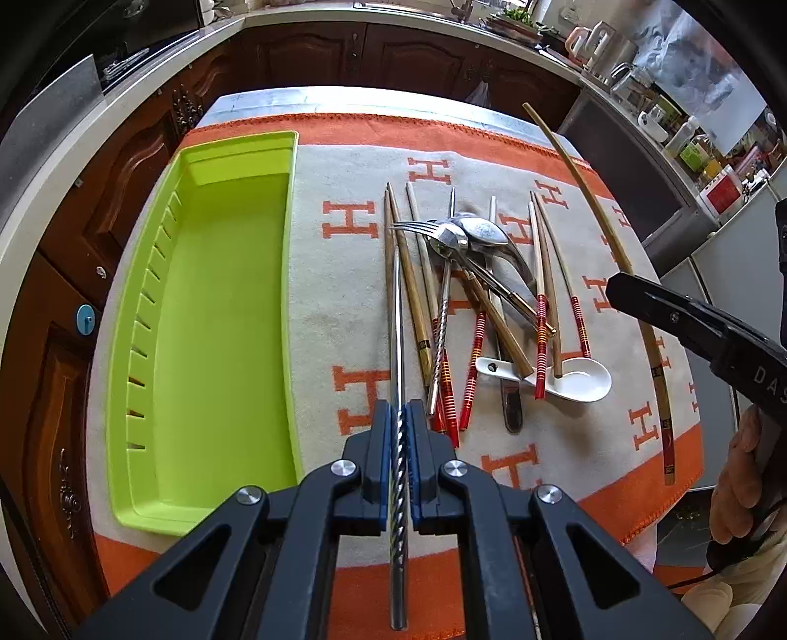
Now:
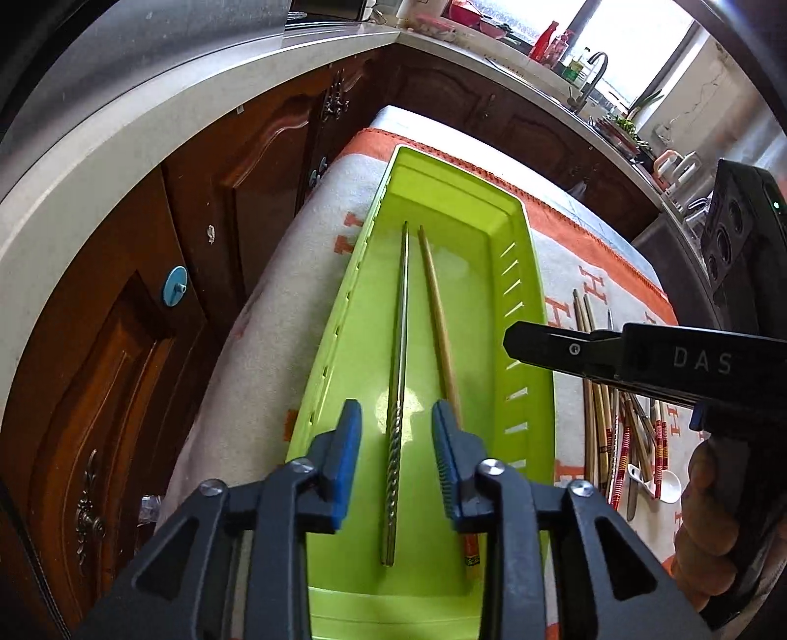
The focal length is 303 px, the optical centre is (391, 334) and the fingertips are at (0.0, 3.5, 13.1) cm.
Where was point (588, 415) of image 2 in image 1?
[393, 308]
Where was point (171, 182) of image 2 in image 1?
[51, 256]
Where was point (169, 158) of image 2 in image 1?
[41, 244]
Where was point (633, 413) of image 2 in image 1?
[488, 294]
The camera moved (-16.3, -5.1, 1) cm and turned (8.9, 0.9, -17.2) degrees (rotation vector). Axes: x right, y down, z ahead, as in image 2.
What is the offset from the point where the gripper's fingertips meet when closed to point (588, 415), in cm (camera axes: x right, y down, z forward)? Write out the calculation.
Match in image 1: (393, 308)
Lens distortion: too large to triangulate
Estimated depth ≈ 20.1 cm
Right of the camera ≈ 15.9 cm
Down from the camera ≈ 6.5 cm
From the fingertips = (right, down, depth) - fingertips = (15.9, 6.5, 20.1) - (0.0, 3.5, 13.1) = (15.9, 3.0, 7.0) cm
Would the fingertips close on that exact spot? no
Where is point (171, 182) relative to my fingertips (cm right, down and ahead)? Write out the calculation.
Match in image 1: (51, 256)
Lens distortion: too large to triangulate
Estimated depth ≈ 15.0 cm
Right of the camera ≈ -15.4 cm
Down from the camera ≈ -10.6 cm
From the fingertips = (right, down, depth) - fingertips = (-15.4, -10.6, 15.0) - (0.0, 3.5, 13.1) = (-15.4, -14.1, 1.9) cm
Would the fingertips close on that exact spot? no
